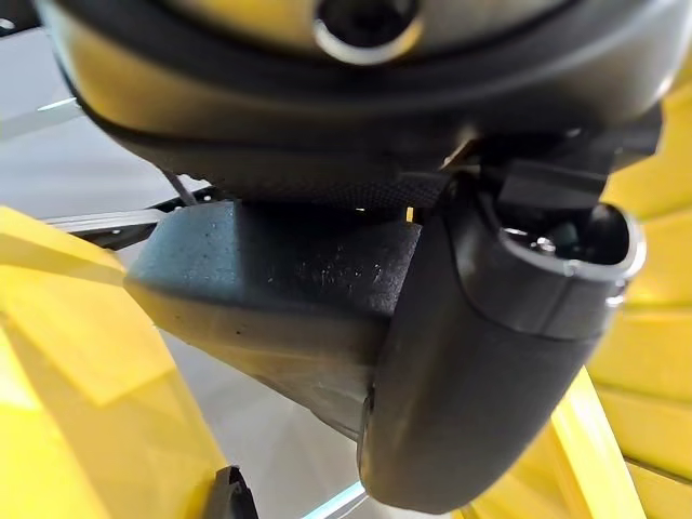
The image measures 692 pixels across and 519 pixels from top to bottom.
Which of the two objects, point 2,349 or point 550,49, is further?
point 2,349

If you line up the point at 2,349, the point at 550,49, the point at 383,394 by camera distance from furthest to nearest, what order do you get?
the point at 2,349
the point at 383,394
the point at 550,49

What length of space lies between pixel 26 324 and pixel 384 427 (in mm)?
352

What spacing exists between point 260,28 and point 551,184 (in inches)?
1.84

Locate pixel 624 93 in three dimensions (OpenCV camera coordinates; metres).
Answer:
(0.035, -0.024, 0.044)

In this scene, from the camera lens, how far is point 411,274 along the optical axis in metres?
0.063

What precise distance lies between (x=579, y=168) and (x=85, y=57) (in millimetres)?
74

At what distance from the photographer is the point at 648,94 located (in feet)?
0.148

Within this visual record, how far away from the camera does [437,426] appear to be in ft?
0.217

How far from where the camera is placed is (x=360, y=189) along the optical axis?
2.60 inches

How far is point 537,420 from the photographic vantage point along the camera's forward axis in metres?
0.063

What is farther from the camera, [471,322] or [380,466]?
[380,466]

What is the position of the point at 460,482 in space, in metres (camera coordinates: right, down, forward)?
(0.023, 0.049, 0.076)

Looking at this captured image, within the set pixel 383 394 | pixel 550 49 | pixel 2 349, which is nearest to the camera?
pixel 550 49

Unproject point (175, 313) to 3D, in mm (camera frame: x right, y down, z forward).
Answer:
(-48, 11, 85)

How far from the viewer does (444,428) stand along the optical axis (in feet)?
0.217

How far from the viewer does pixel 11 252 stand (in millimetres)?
295

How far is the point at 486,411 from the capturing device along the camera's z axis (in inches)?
2.41

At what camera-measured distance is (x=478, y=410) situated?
62 millimetres

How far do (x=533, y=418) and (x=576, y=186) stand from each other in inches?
1.68

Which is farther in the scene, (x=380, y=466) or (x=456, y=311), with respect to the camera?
(x=380, y=466)

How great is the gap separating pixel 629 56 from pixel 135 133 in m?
0.074

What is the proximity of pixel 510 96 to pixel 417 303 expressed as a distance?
3.5 centimetres
